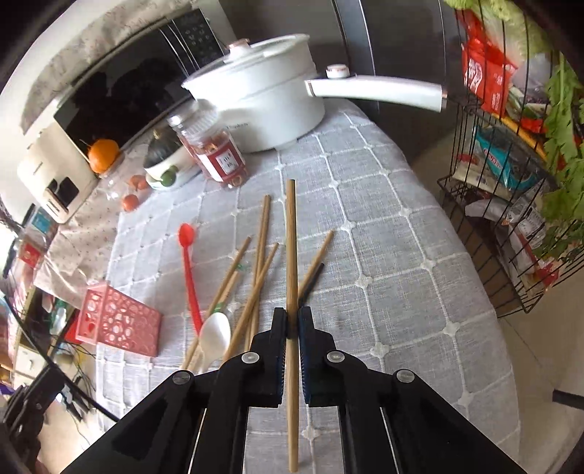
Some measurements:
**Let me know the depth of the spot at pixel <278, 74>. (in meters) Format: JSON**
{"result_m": 0.237}

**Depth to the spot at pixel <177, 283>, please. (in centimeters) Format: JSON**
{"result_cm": 28.1}

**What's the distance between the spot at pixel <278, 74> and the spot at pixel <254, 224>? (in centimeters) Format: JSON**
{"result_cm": 22.1}

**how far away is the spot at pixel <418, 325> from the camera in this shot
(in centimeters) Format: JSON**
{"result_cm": 17.5}

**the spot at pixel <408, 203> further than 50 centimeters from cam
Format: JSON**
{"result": false}

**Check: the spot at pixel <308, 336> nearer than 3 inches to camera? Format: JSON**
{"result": false}

